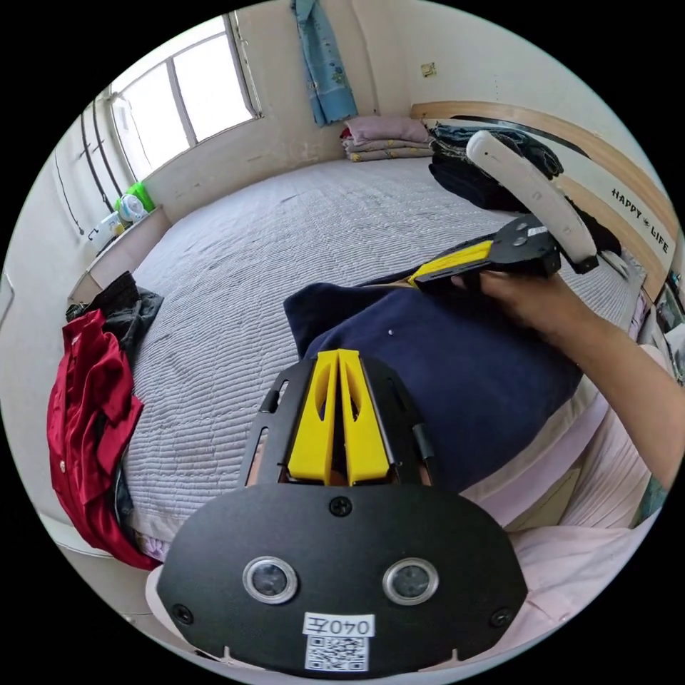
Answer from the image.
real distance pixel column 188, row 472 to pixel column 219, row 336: 8.1 inches
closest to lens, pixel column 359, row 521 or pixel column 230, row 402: Pixel column 359, row 521
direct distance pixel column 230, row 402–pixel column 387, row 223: 19.2 inches
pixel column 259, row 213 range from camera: 26.0 inches
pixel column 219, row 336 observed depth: 11.2 inches
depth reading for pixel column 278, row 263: 15.2 inches
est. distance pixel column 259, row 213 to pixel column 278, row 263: 19.9 inches
